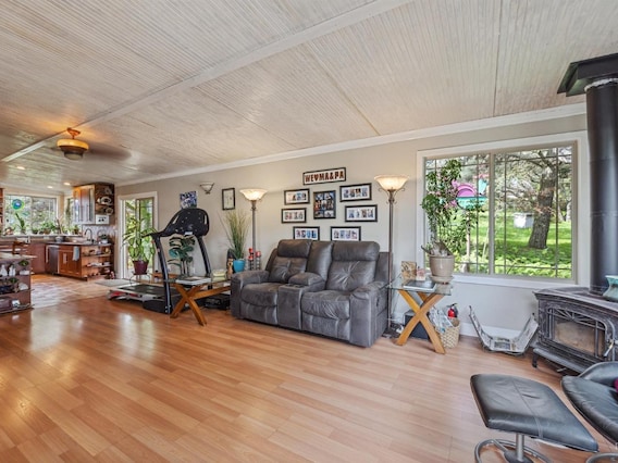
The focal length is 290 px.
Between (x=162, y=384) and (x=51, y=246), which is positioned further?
(x=51, y=246)

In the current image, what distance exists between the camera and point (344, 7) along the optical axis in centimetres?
172

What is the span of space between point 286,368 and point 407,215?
2.37 meters

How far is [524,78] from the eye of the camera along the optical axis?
248 cm

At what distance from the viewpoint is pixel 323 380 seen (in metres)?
2.42

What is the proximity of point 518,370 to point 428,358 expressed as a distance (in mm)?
747

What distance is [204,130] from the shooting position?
3.76 metres

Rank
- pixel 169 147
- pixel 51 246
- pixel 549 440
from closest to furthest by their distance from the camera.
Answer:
1. pixel 549 440
2. pixel 169 147
3. pixel 51 246

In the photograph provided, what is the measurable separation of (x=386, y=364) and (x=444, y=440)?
0.99 metres

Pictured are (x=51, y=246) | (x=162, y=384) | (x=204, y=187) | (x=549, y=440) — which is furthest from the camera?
(x=51, y=246)

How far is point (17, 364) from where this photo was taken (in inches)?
104

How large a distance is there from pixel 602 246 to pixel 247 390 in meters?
3.01

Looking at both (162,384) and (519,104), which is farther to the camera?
(519,104)

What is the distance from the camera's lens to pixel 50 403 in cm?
204

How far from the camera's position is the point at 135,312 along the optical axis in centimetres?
445

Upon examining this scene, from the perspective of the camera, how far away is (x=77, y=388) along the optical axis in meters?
2.25

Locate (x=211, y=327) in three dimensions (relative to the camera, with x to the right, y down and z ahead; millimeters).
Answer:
(-1255, 1237, 3742)

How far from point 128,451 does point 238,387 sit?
82 centimetres

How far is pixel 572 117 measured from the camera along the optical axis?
9.90 ft

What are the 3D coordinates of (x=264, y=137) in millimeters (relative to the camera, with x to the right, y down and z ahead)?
(-612, -1295, 4022)

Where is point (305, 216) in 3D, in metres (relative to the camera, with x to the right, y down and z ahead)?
(-0.07, -0.23, 4.66)

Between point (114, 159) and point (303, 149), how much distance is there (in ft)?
11.2

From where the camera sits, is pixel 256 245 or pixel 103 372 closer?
pixel 103 372
